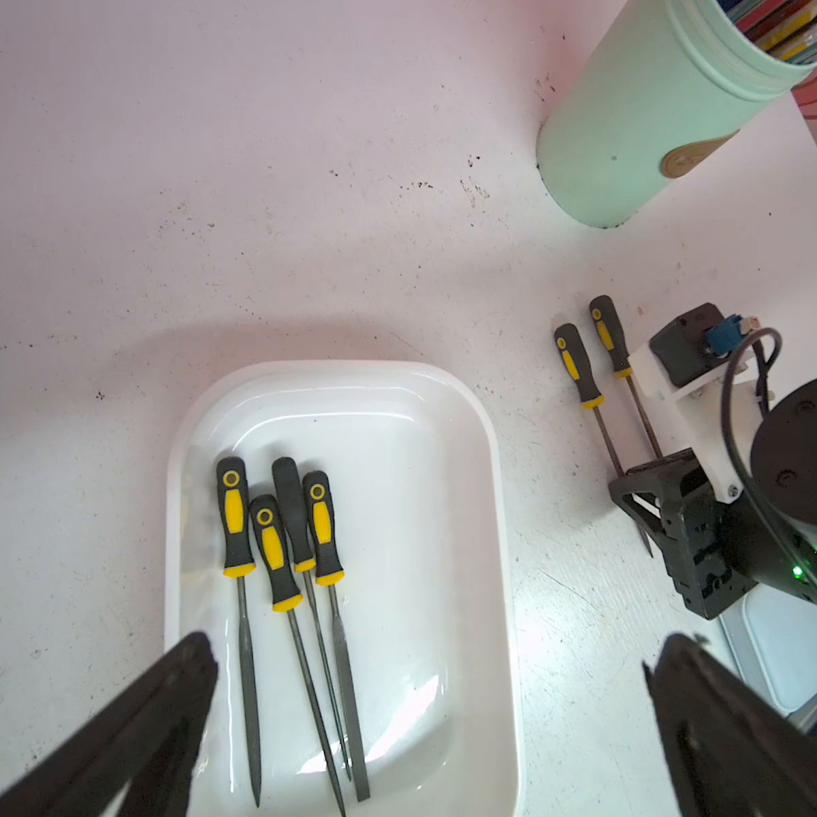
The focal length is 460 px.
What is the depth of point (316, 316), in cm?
30.4
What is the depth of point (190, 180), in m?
0.296
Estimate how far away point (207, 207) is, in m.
0.296
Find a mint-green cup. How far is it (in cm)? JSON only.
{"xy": [677, 77], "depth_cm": 26.1}
